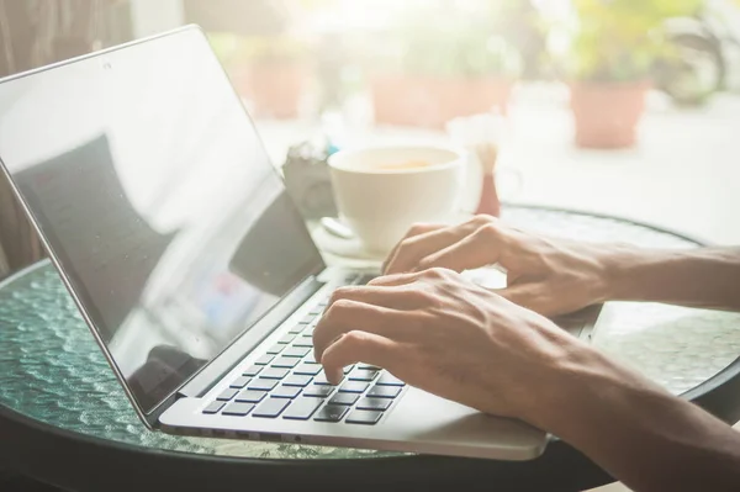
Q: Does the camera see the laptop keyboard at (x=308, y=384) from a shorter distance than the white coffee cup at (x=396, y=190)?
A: Yes.
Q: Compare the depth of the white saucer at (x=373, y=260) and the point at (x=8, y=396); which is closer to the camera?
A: The point at (x=8, y=396).
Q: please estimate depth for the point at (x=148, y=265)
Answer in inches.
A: 35.7 in.
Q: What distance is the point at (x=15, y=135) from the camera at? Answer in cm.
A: 86.1 cm.
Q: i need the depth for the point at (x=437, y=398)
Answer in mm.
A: 838 mm.
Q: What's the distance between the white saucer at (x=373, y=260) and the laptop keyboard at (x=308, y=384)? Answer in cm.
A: 25.5 cm.
